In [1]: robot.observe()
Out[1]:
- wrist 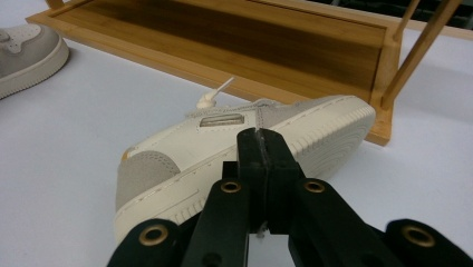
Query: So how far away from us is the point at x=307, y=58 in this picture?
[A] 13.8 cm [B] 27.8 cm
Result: [B] 27.8 cm
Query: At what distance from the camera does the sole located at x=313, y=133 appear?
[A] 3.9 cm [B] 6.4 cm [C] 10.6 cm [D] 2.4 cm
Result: [C] 10.6 cm
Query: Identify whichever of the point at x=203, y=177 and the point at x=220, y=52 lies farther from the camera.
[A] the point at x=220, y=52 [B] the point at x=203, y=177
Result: [A] the point at x=220, y=52
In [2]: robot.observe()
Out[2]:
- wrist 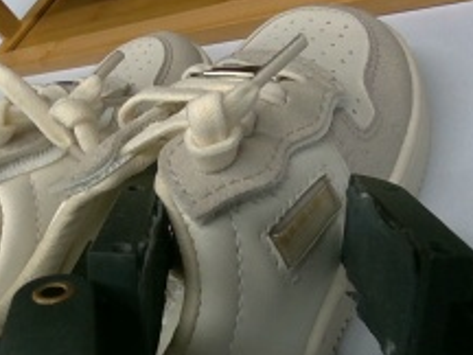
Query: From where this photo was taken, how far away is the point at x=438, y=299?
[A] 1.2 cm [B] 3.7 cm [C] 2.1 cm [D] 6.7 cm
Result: [D] 6.7 cm
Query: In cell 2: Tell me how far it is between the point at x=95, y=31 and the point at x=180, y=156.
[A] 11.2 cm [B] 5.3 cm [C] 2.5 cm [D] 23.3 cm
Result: [D] 23.3 cm
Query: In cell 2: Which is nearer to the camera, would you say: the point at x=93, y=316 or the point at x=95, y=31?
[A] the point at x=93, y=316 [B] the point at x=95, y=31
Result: [A] the point at x=93, y=316
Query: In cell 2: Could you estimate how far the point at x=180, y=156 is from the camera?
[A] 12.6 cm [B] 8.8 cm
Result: [B] 8.8 cm
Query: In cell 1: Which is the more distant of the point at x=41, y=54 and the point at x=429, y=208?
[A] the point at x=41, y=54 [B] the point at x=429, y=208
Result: [A] the point at x=41, y=54
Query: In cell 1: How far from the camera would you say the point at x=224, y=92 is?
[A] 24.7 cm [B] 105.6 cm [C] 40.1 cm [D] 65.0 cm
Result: [A] 24.7 cm
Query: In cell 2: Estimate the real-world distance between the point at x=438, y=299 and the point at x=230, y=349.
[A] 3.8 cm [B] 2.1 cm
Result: [A] 3.8 cm
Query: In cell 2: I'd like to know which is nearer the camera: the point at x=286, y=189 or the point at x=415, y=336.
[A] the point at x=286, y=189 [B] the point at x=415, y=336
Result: [B] the point at x=415, y=336
